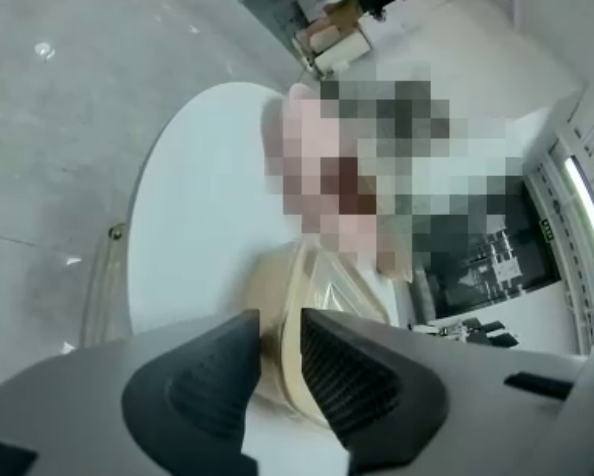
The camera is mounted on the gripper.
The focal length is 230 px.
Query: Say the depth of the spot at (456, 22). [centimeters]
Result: 202 cm
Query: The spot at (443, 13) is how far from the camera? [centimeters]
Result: 209 cm
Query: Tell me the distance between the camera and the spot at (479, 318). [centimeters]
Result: 402 cm
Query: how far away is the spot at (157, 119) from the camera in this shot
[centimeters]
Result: 92 cm
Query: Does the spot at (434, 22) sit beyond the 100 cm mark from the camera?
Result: yes
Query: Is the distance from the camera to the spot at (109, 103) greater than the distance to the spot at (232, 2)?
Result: no
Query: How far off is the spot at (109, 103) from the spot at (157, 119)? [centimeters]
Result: 24 cm
